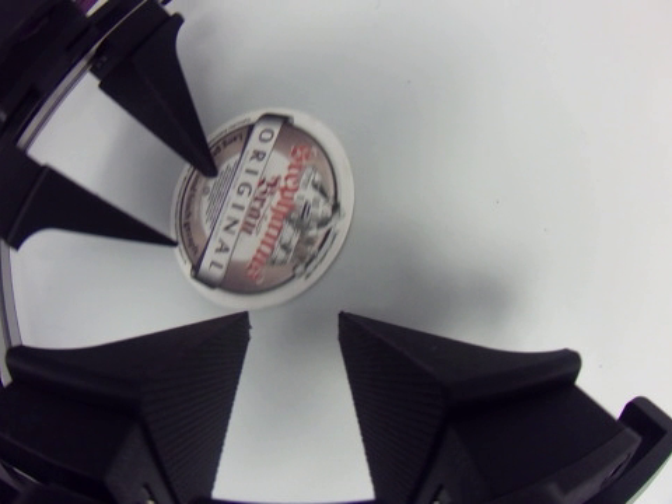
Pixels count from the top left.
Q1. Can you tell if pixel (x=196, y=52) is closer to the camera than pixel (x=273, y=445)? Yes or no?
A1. No

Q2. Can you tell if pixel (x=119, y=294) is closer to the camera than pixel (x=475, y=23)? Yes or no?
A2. No

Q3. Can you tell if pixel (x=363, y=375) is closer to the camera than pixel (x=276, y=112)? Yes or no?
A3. Yes

